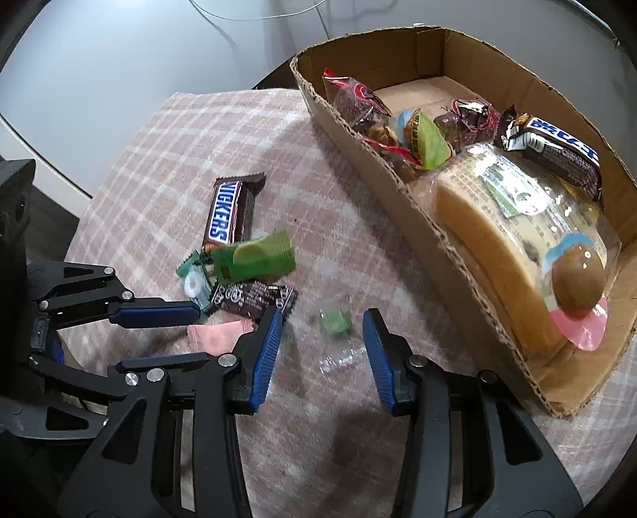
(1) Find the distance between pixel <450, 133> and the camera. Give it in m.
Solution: approx. 0.127 metres
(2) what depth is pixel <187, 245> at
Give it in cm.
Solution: approx. 17.2 centimetres
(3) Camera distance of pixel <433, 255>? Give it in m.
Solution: approx. 0.086 metres
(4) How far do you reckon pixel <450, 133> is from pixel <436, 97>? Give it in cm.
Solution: approx. 8.1 centimetres
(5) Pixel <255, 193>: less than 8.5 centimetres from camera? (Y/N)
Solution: N
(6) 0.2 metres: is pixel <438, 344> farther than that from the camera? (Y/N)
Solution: N
